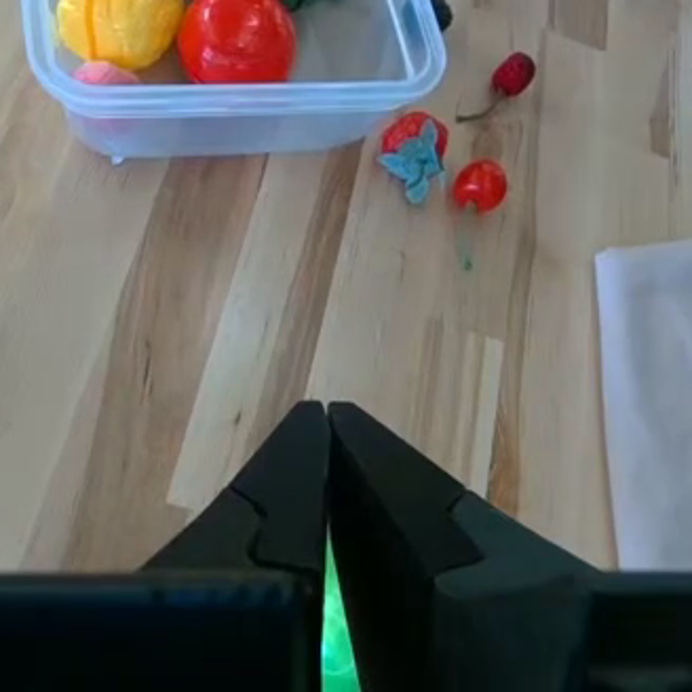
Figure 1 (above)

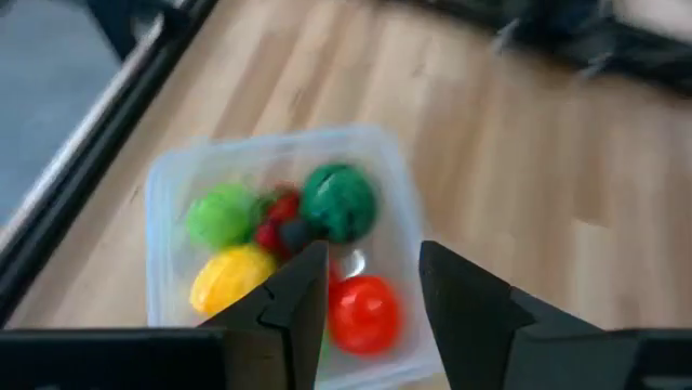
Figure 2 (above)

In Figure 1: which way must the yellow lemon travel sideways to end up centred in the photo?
right

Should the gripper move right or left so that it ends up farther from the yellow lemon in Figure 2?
right

